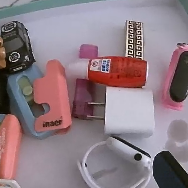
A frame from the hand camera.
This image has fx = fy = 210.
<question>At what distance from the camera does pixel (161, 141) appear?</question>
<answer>18.8 centimetres</answer>
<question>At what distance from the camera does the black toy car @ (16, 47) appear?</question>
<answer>19.1 centimetres</answer>
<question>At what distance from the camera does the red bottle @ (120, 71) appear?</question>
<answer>17.7 centimetres</answer>
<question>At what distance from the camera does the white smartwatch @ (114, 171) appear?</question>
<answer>17.7 centimetres</answer>
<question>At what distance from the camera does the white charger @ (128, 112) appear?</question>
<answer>17.1 centimetres</answer>
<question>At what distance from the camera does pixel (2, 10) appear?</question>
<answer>21.9 centimetres</answer>
